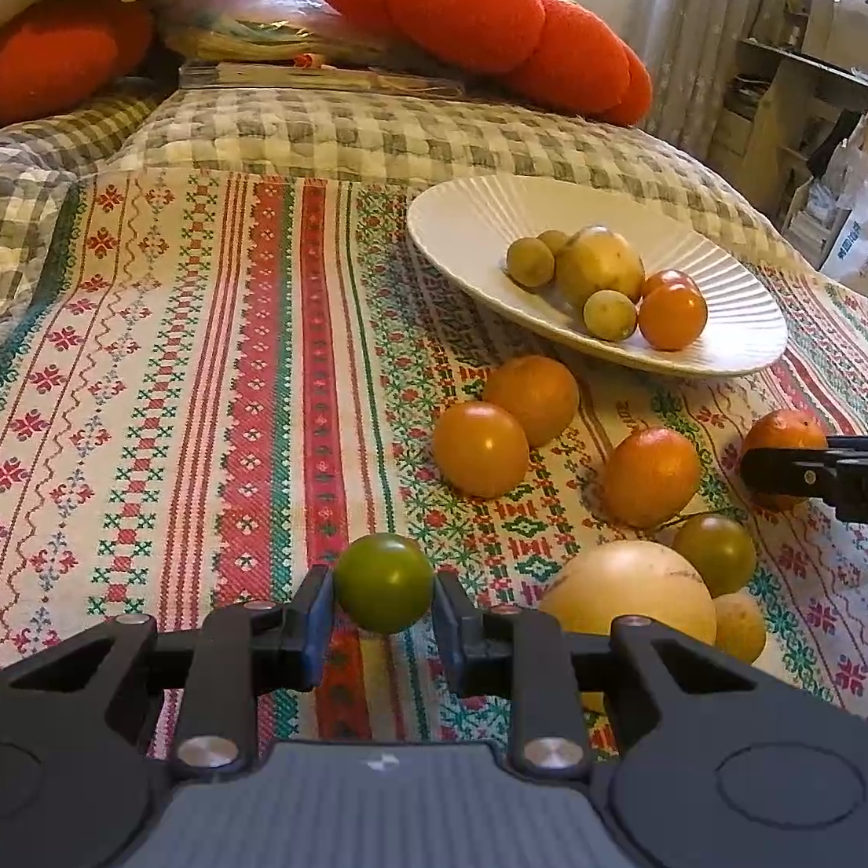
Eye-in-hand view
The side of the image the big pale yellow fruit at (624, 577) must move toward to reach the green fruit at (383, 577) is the left.
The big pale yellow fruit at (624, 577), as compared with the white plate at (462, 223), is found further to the right in the image.
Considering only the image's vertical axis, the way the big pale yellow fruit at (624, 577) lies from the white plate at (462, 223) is down.
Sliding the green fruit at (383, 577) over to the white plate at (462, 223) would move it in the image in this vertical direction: up.
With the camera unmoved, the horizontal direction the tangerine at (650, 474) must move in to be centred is left.
